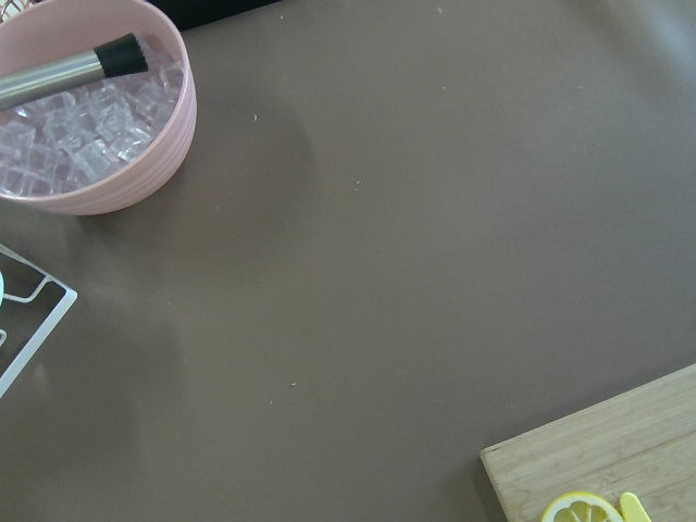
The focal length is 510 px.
Prompt: Depth to the spot at pixel (193, 319), please. Report lengths in cm.
Response: 41.8

Prompt: Depth to the spot at pixel (288, 430), please. Report lengths in cm.
Response: 38.3

Prompt: Depth to the spot at pixel (293, 421), please. Report lengths in cm.
Response: 38.5

